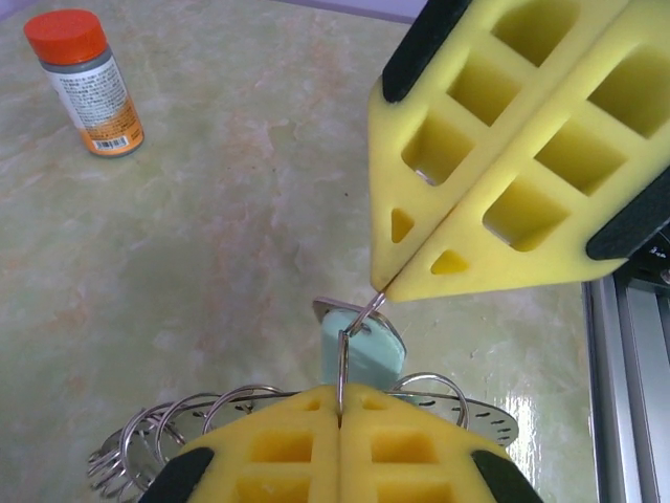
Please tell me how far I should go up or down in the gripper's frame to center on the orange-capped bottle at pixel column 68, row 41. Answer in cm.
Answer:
Up 6.1cm.
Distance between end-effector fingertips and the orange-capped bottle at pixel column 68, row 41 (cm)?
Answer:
33.5cm.
